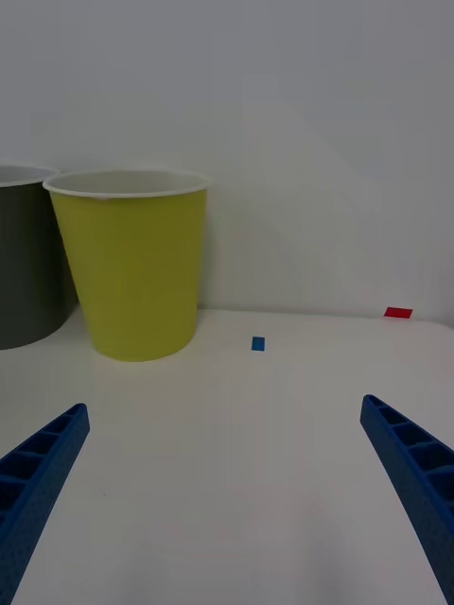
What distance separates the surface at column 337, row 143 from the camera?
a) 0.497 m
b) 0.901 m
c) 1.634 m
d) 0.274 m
a)
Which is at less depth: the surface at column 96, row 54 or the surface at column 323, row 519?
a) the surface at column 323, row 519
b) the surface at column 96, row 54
a)
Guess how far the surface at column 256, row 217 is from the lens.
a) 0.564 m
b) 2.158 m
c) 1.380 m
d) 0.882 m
a)
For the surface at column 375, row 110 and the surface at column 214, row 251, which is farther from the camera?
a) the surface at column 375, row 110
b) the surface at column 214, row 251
b)
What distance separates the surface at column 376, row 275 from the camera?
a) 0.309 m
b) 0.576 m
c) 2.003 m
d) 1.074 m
b)
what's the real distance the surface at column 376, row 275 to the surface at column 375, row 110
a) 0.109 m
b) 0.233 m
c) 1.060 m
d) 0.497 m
b)
